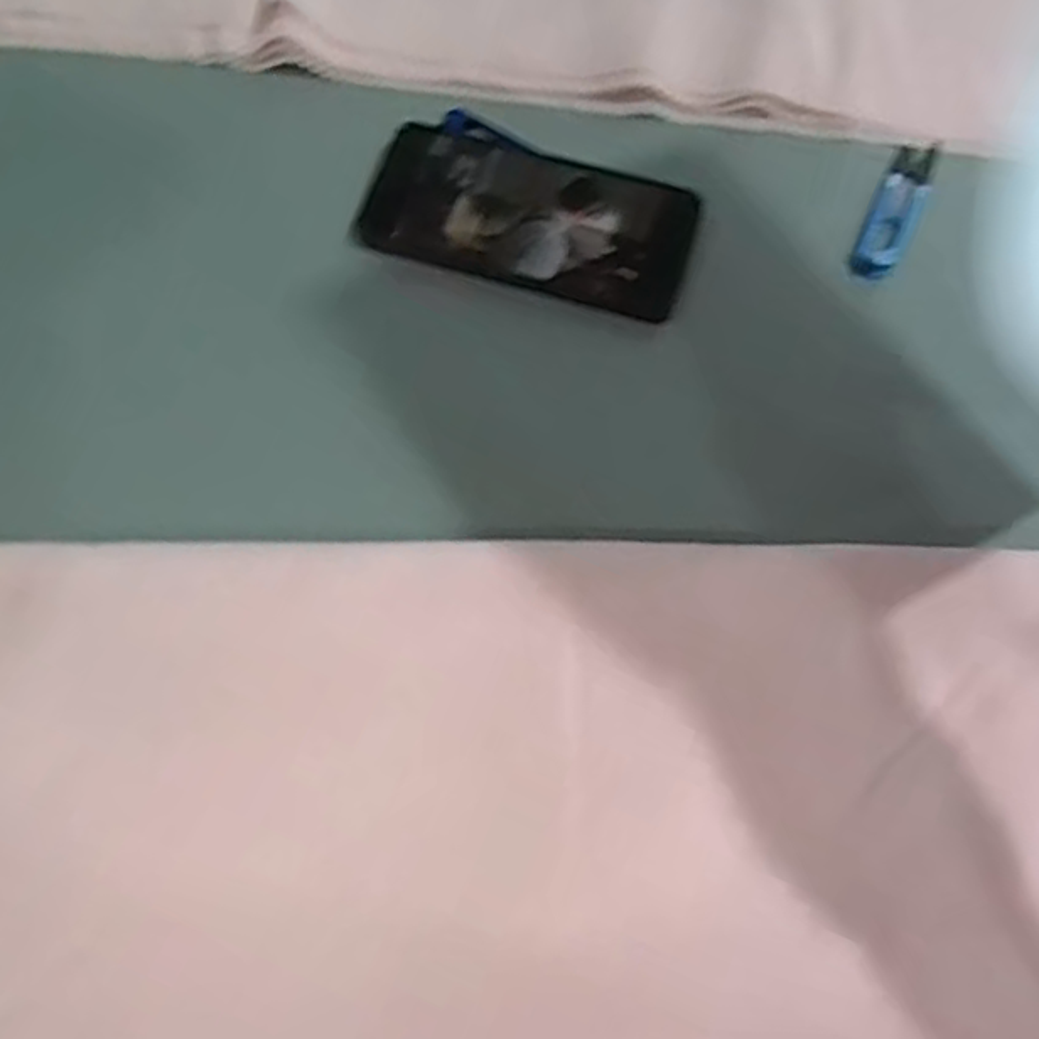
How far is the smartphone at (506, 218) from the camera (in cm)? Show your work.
Edges: (377, 167), (692, 253)
Actual span across the line of sight ≈ 16.6 cm
Apparent span = √((692 - 377)² + (253 - 167)²) = 327 px
Focal length ≈ 940 px
Depth = focal length × actual span / apparent span = 940 × 16.6 / 327 = 47.7 cm
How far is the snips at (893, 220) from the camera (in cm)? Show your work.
Edges: (919, 150), (866, 279)
Actual span across the line of sight ≈ 7.3 cm
Apparent span = √((919 - 866)² + (279 - 150)²) = 139 px
Depth = focal length × actual span / apparent span = 940 × 7.3 / 139 = 49.4 cm
